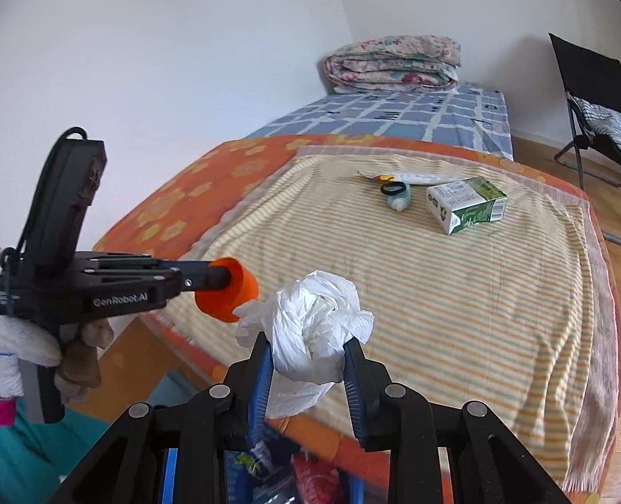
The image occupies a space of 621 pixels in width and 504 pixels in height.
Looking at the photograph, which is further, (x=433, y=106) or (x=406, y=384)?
(x=433, y=106)

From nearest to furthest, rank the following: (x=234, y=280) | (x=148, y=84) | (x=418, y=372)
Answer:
1. (x=234, y=280)
2. (x=418, y=372)
3. (x=148, y=84)

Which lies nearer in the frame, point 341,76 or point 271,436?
point 271,436

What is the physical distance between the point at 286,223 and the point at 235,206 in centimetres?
15.1

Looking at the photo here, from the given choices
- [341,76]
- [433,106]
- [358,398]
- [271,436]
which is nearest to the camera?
[358,398]

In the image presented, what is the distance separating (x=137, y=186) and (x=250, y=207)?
0.581 m

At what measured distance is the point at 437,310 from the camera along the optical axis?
259 millimetres

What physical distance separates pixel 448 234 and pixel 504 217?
0.359 ft

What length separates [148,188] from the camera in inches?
31.76

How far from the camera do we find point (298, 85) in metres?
1.234

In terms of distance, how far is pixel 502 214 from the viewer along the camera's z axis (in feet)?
1.052

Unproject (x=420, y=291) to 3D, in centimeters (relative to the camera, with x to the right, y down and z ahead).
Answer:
(12.0, 4.2, 28.0)

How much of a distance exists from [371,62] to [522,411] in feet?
5.018

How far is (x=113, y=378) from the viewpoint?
0.644m

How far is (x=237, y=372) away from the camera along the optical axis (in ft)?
0.286

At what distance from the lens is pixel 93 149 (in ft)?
0.349

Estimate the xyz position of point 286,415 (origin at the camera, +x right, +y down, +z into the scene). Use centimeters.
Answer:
(-1.3, 8.7, 12.7)

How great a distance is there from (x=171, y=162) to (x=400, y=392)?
3.305 feet

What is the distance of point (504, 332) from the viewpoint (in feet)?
0.716

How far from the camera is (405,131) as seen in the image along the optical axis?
0.719 meters

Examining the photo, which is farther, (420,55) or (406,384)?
(420,55)

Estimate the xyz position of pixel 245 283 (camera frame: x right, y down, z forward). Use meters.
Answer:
(-0.047, 0.022, 0.192)

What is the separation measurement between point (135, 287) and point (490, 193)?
0.399 metres
